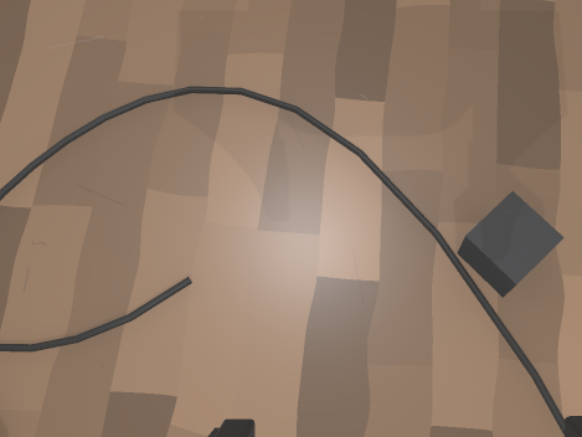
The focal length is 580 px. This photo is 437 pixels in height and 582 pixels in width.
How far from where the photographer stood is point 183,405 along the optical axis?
259mm

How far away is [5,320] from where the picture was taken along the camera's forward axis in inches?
11.19

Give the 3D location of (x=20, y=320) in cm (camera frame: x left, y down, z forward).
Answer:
(12.2, 4.7, 28.3)

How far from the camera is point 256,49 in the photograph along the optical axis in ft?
1.02

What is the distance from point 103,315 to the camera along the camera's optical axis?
0.911 ft

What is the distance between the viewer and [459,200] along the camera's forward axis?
10.57 inches

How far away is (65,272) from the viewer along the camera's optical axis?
0.943ft

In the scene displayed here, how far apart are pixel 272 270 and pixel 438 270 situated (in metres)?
0.08

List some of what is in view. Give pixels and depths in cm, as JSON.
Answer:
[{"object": "cube", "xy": [508, 243], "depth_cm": 23.0}]

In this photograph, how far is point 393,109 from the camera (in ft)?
0.95

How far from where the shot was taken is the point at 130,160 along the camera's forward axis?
301 millimetres

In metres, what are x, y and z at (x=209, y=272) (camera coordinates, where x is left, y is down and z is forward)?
(0.037, 0.025, 0.277)
